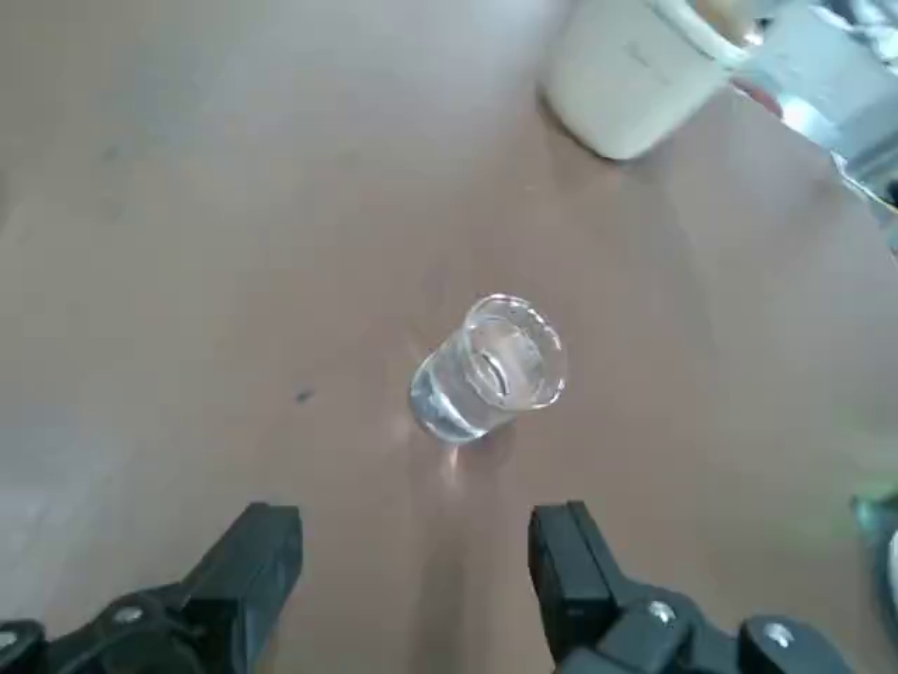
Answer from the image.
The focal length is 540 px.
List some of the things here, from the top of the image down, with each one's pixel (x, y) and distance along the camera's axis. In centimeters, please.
white cup: [623, 76]; 43.8 cm
clear shot glass: [505, 360]; 27.0 cm

